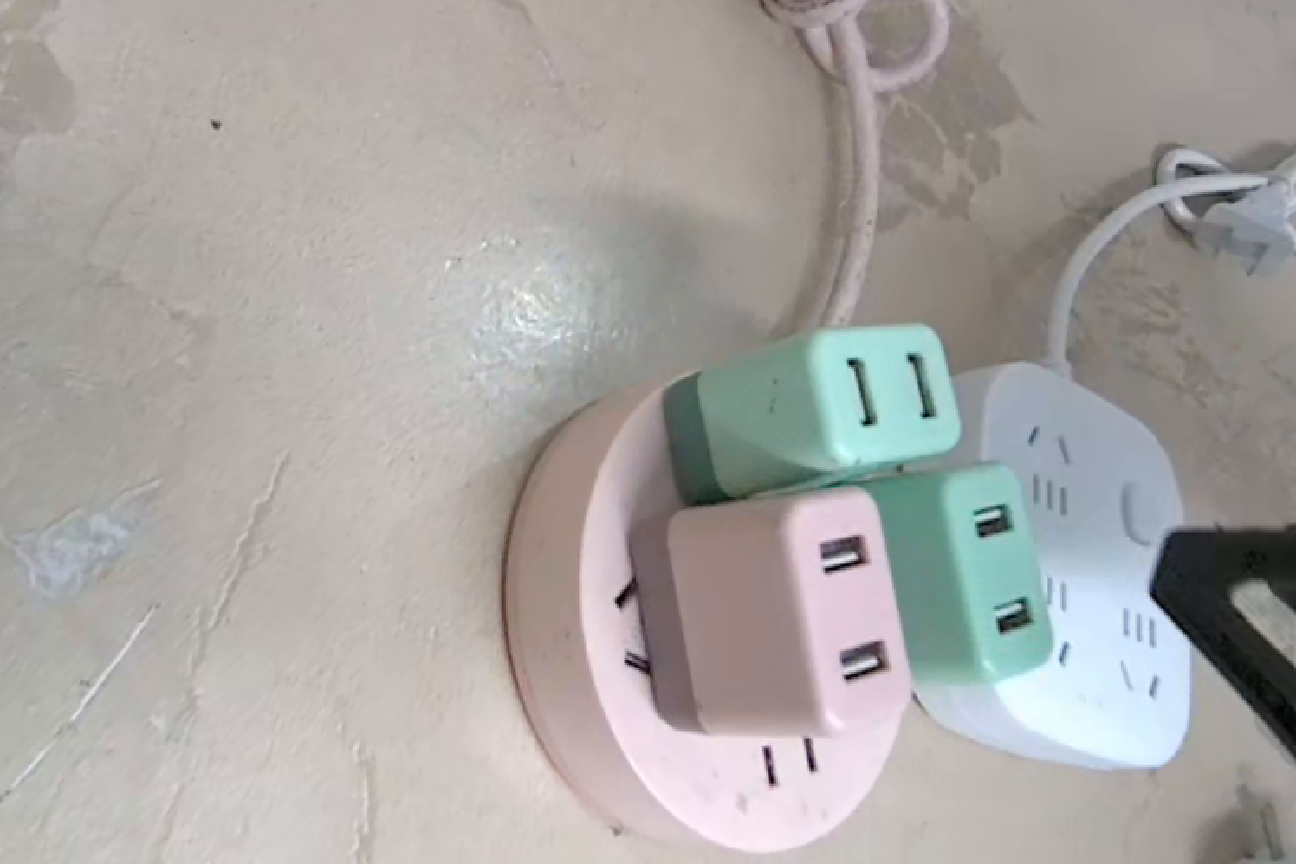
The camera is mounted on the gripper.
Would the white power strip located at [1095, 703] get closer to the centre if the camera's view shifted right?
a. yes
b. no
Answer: a. yes
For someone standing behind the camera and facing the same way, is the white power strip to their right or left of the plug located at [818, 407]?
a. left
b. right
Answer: b. right
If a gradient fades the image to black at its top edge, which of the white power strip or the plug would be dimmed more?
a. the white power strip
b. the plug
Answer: b. the plug
